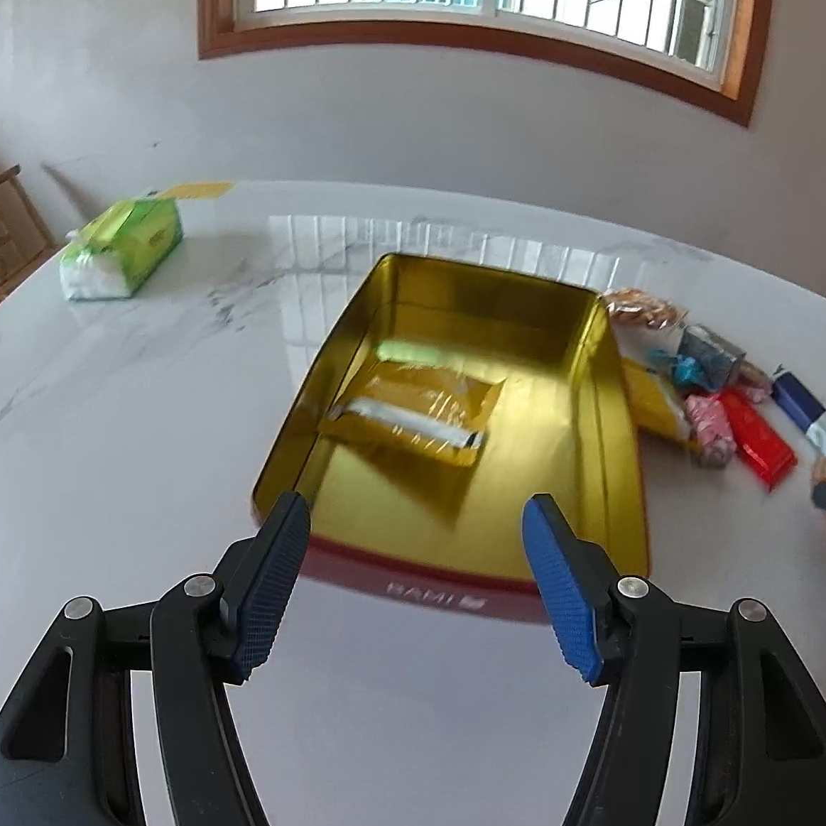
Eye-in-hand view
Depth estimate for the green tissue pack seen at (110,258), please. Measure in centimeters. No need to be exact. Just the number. 34
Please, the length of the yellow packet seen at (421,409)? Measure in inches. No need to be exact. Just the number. 3
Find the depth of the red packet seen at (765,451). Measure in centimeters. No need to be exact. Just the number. 25
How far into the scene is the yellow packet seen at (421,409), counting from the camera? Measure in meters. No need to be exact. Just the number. 0.25
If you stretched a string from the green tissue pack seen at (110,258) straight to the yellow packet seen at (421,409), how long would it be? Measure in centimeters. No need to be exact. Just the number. 34
